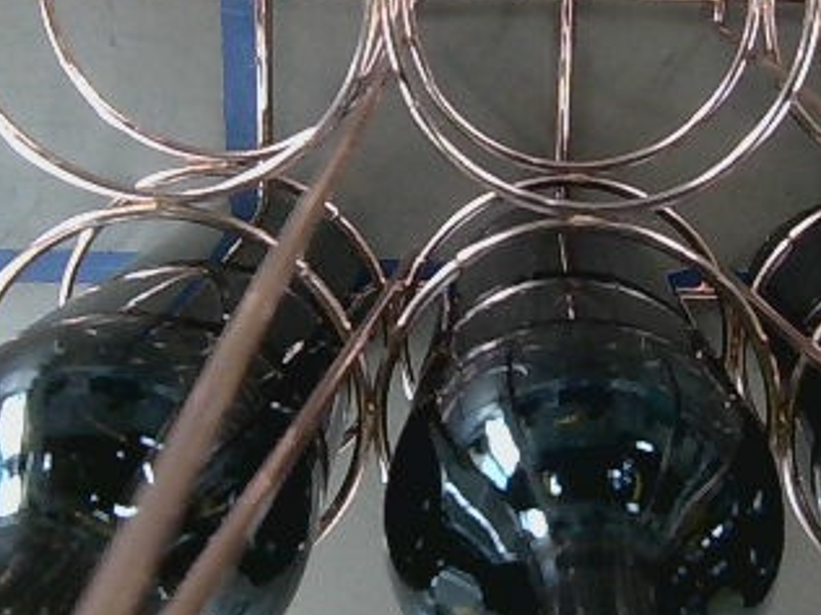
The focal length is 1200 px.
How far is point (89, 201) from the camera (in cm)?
35.9
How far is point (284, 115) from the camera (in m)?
0.352
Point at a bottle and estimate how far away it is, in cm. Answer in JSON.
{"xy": [583, 502], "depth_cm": 18.3}
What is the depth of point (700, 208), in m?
0.358
